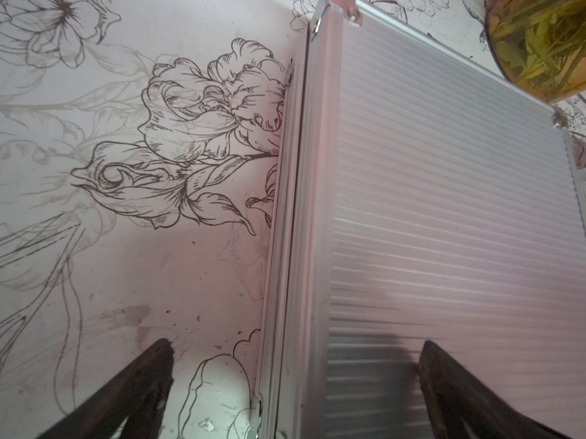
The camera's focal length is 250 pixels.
Determine the additional camera distance of the spot at (563, 138) over the spot at (48, 193). Use inches.
Answer:
2.4 inches
how far the spot at (204, 357) from the spot at (97, 82)
Use inches.
Answer:
5.8 inches
what is distance of the spot at (50, 271) to the camera
Use inches.
Answer:
4.4 inches
What's the camera depth reading for the spot at (321, 386) (inches)?
Answer:
3.2 inches
What depth does the camera see the spot at (97, 82) at (inches)?
Answer:
5.2 inches
Could you estimate how far the spot at (346, 221) is from the camera (inches)?
Answer:
3.8 inches
Quick one: depth of the spot at (204, 357) (inches)?
Answer:
4.9 inches
